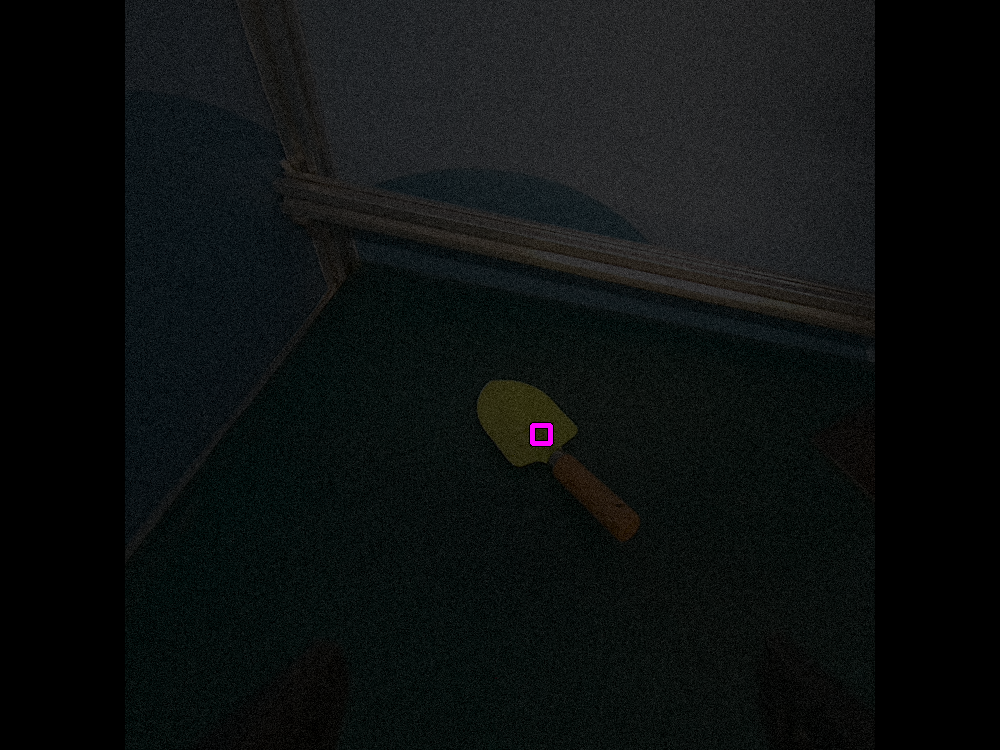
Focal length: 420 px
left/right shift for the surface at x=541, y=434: 0.008 m left
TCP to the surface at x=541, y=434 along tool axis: 0.253 m
